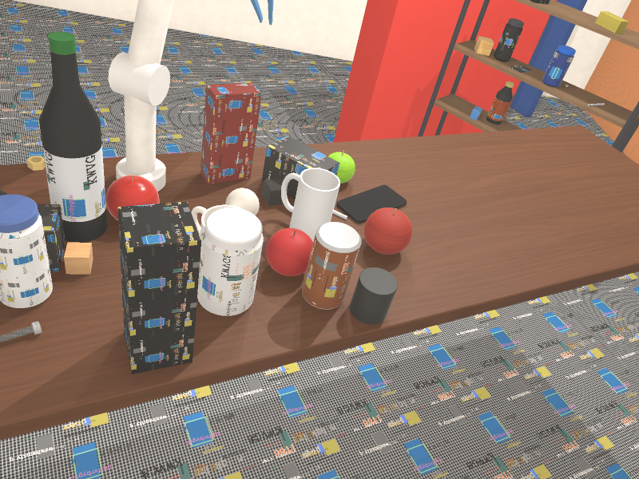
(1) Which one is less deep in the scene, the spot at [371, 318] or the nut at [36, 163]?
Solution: The spot at [371, 318].
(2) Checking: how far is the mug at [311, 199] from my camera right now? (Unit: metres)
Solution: 0.869 m.
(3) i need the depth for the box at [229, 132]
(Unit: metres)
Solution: 0.952 m.
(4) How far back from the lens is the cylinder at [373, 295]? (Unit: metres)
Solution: 0.773 m.
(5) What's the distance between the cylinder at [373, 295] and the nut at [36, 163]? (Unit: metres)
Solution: 0.620 m.
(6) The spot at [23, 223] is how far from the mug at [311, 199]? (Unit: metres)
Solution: 0.411 m.
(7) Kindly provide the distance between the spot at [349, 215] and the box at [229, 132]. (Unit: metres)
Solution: 0.264 m.
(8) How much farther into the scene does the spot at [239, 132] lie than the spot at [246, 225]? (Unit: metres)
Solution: 0.251 m.
